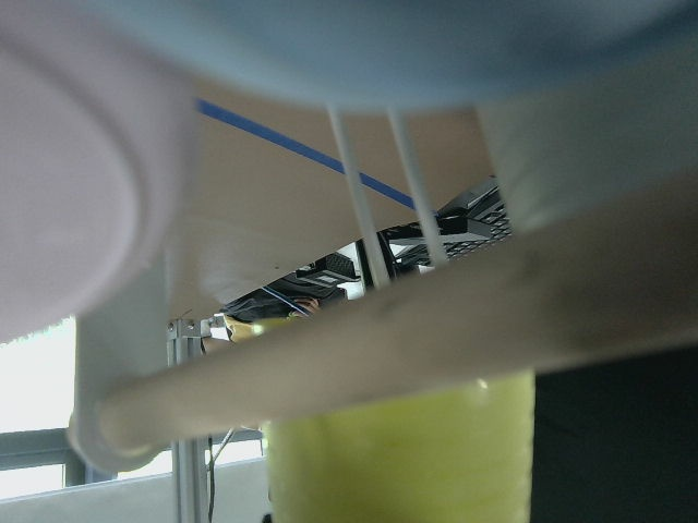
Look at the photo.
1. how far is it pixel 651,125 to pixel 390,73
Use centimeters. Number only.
5.1
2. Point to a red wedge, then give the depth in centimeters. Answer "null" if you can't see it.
null
